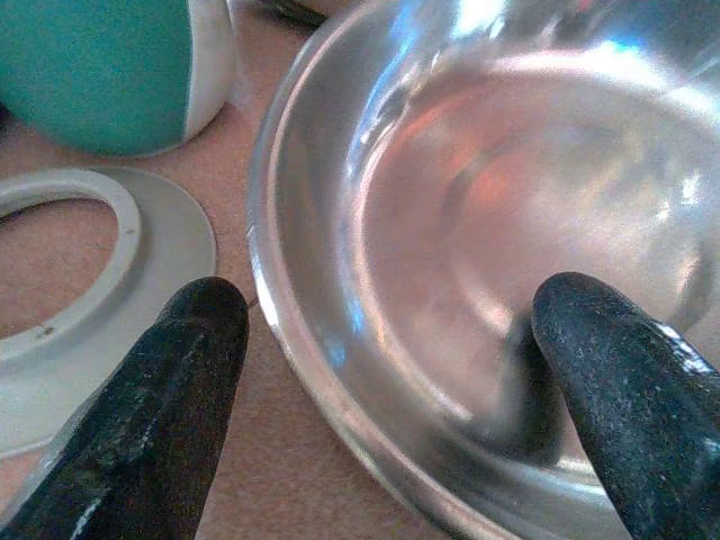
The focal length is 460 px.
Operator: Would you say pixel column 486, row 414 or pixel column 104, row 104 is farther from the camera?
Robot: pixel column 104, row 104
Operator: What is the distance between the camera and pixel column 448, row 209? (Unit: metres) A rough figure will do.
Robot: 0.13 meters
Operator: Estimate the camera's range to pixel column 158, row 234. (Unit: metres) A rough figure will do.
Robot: 0.13 meters
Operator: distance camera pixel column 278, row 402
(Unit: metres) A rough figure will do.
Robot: 0.11 meters
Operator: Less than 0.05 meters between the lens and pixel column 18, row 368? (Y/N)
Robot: N
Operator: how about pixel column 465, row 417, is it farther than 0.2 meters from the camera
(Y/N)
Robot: N
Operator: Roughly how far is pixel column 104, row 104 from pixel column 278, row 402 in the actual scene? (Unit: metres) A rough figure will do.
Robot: 0.10 meters
